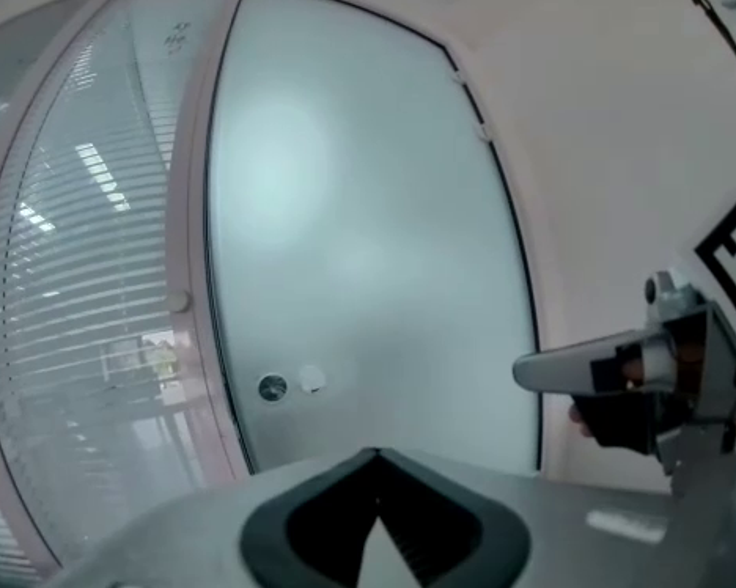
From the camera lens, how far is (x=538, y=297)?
67.8 cm

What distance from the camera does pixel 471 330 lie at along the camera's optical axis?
523mm

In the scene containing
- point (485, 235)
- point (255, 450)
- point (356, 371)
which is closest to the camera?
point (255, 450)

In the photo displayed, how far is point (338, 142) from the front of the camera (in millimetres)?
449

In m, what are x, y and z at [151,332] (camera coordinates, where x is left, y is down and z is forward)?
(0.271, 0.038, 0.232)

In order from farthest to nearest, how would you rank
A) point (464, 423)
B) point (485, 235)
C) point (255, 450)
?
point (485, 235) → point (464, 423) → point (255, 450)

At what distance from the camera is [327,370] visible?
353mm

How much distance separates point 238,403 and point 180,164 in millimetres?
360

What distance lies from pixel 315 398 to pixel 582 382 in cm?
33.0

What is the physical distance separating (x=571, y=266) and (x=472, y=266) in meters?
0.539

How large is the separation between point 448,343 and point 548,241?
656mm

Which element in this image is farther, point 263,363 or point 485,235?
point 485,235

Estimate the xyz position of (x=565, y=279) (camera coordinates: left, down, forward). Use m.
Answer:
(-0.755, -0.083, 0.766)

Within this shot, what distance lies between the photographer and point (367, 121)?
49.8 centimetres

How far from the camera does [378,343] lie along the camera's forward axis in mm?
404

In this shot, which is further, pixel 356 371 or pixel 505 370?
pixel 505 370

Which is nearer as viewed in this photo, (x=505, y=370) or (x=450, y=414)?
(x=450, y=414)

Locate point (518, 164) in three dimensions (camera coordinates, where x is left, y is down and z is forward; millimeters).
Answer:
(-558, -508, 775)

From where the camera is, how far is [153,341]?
0.756 feet

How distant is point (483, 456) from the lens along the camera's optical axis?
1.583 feet

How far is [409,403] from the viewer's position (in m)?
0.410

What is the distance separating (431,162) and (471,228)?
196 mm

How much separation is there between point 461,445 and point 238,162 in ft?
2.363
